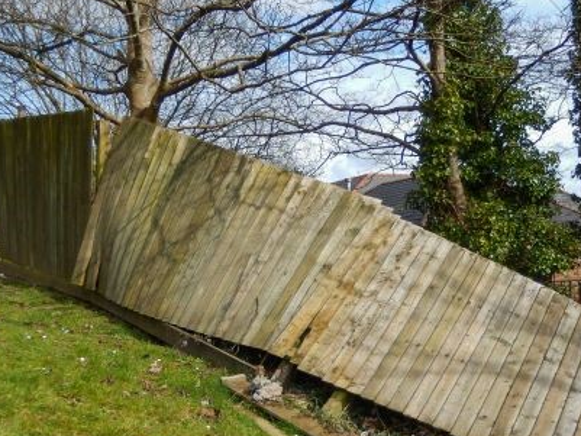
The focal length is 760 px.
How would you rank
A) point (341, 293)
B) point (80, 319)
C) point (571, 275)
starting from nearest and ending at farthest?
point (341, 293), point (80, 319), point (571, 275)

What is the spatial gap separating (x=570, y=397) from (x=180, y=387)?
109 inches

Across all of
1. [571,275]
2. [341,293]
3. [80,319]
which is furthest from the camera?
[571,275]

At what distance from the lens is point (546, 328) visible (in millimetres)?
5526

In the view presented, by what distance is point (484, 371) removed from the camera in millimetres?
5338

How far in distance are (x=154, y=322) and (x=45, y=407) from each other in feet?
7.96

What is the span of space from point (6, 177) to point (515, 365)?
22.6ft

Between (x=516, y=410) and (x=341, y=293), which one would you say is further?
(x=341, y=293)

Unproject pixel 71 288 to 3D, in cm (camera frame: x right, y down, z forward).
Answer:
(-240, 79, 854)

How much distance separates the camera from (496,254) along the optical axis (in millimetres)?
12980

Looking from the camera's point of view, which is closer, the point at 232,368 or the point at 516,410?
the point at 516,410

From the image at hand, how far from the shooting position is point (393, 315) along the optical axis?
5845 mm

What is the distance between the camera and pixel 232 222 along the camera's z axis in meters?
6.98

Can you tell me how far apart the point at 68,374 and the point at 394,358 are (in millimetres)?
2333

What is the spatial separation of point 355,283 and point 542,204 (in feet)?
29.9

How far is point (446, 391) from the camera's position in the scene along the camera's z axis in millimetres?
5282

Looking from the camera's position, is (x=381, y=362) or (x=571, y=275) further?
(x=571, y=275)

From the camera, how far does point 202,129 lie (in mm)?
13157

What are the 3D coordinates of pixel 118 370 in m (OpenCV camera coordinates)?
(-1.28, 1.14, 5.74)

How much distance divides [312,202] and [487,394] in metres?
2.32

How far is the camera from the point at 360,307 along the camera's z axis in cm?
597

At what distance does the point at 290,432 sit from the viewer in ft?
17.1

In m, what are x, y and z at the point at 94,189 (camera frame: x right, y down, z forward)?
(-2.11, -0.31, 8.40)
